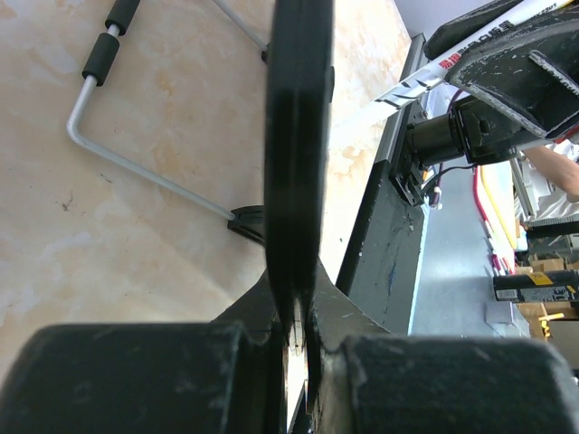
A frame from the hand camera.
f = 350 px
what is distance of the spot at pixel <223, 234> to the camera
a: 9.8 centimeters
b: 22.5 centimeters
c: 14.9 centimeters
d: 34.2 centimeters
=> b
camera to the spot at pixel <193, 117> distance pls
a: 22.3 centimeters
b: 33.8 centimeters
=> a
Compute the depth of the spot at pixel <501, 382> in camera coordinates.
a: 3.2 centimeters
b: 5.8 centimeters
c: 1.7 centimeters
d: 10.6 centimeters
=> a
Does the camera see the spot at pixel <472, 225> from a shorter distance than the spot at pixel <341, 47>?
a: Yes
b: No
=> b
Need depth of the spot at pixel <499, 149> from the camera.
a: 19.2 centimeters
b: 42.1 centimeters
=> b
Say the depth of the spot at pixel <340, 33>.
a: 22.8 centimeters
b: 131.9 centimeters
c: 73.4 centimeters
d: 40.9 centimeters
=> d
